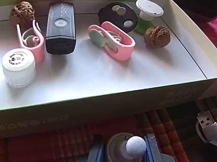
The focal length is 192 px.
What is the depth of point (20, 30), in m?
0.161
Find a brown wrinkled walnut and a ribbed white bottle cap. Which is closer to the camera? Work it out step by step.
Brown wrinkled walnut: at (156, 38), depth ≈ 19.5 cm
Ribbed white bottle cap: at (18, 67), depth ≈ 12.5 cm
Comparison: 12.5 < 19.5
Closer: ribbed white bottle cap
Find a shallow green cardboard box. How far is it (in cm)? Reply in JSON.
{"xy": [61, 123], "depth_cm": 11.9}
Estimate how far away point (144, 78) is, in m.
0.179
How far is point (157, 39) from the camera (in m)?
0.195
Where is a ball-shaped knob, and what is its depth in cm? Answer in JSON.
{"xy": [127, 154], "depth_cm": 11.1}
